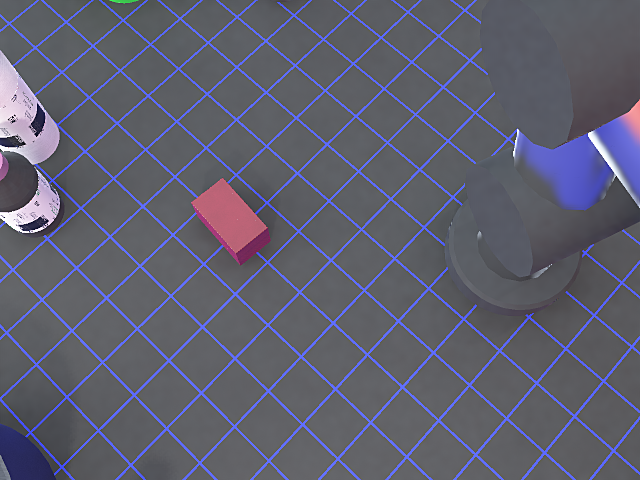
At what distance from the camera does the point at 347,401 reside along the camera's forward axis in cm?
72.1

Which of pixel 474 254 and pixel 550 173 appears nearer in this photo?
pixel 550 173

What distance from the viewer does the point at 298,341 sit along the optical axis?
73.9 centimetres

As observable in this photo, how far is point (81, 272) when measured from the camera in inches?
30.01

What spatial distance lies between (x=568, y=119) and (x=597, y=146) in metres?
0.067

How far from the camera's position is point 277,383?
72.6cm

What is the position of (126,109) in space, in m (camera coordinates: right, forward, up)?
(-0.209, 0.818, 0.141)

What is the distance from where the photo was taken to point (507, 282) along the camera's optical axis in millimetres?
719

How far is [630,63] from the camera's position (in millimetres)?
417

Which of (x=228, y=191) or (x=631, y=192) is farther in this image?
(x=228, y=191)

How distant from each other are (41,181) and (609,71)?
1.718 ft

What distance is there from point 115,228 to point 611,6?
53.0cm

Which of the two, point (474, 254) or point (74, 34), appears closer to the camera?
point (474, 254)

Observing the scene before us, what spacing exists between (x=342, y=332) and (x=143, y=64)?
36.9cm

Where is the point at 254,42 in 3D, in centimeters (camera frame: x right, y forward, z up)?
(-7.3, 84.3, 21.9)

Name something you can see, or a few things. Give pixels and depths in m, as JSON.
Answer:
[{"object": "block", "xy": [231, 221], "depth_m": 0.733}]

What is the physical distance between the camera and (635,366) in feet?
2.391

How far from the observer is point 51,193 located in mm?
746
